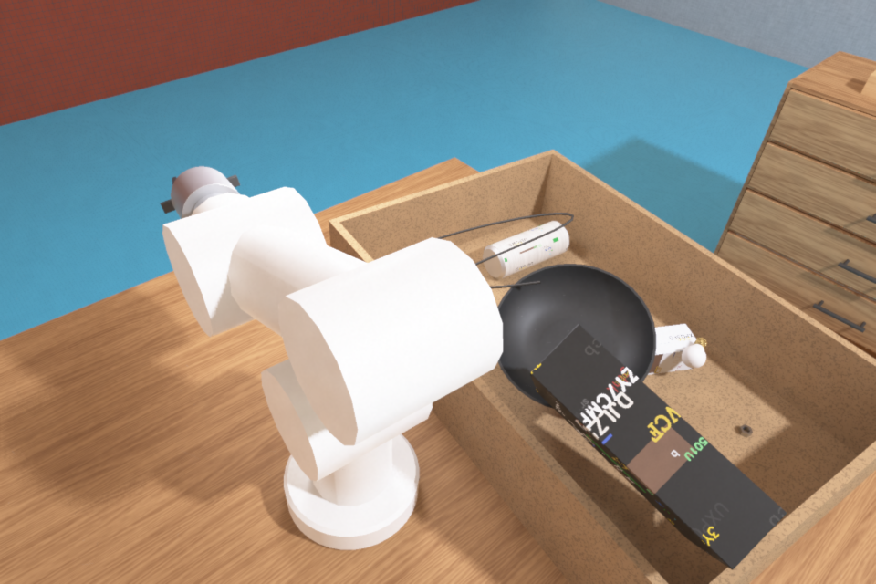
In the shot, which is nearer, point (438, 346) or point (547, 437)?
point (438, 346)

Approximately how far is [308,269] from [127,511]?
376 millimetres

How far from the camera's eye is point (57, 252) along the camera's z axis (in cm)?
187.1

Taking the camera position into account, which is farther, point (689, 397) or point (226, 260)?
point (689, 397)

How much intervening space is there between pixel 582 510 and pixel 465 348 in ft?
0.754

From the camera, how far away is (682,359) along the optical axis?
800 millimetres

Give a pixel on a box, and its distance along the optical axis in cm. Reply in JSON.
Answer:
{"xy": [655, 449], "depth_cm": 47.2}

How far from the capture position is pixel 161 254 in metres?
1.889

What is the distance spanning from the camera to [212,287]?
0.512m

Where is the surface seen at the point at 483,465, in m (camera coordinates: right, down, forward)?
(0.049, 0.190, 0.680)

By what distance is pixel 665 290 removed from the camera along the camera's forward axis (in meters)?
0.893

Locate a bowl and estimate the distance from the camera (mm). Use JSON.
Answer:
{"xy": [567, 307], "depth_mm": 755}

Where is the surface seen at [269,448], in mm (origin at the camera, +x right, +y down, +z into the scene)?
(-189, 176, 700)

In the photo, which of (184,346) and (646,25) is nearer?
(184,346)

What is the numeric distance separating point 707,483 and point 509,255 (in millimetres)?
496

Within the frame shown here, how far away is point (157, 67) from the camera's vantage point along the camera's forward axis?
8.951ft

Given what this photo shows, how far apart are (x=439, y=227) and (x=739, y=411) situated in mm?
478

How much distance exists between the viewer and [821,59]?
3258 mm

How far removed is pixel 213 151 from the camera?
2.357 m
